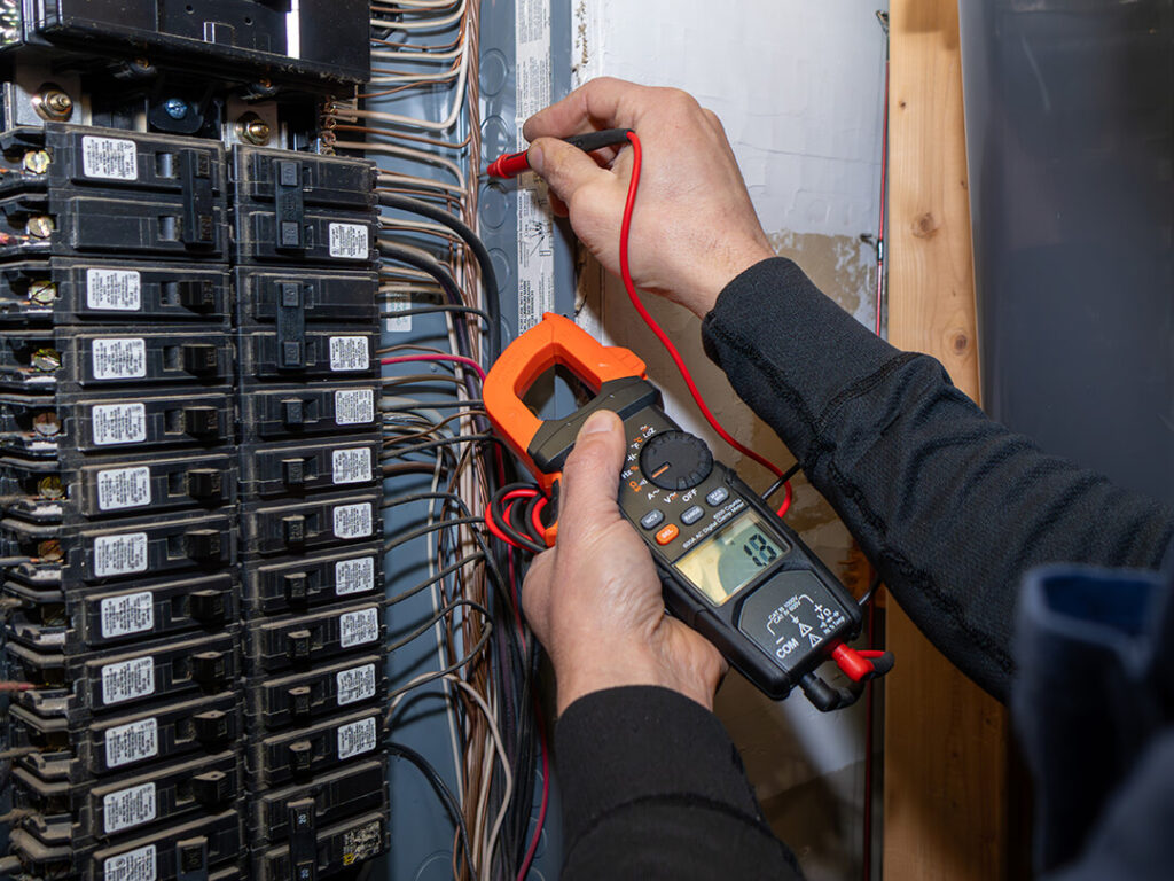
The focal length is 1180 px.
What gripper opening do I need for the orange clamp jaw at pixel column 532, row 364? Something like 61mm.
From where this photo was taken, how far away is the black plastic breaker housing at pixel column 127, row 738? Close to 424mm.
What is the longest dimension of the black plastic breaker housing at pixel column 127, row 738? That's around 82mm.
